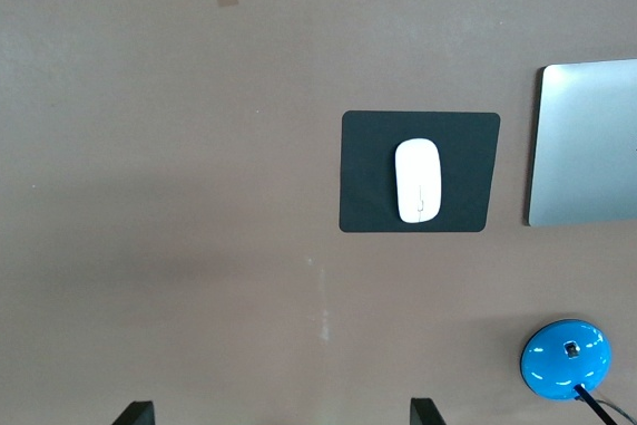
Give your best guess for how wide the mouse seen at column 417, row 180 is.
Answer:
6.0 cm wide.
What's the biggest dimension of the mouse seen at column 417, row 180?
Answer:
About 10.8 cm.
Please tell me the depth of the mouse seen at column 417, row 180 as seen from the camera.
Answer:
About 55.9 cm.
